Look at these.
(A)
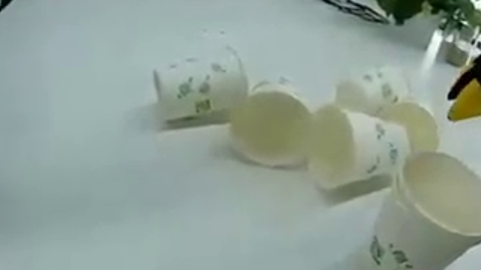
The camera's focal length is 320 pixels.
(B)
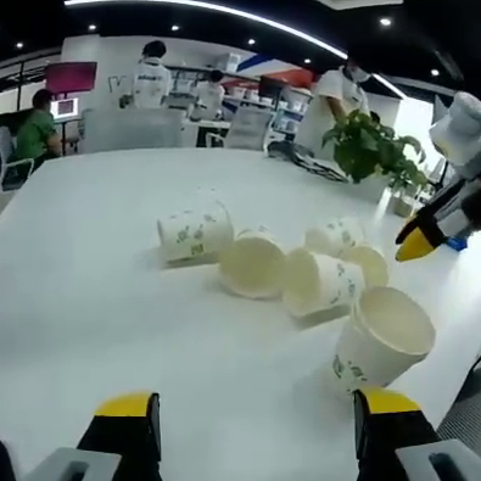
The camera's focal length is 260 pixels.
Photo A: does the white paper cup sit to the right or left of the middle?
Right
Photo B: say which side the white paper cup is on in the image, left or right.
Right
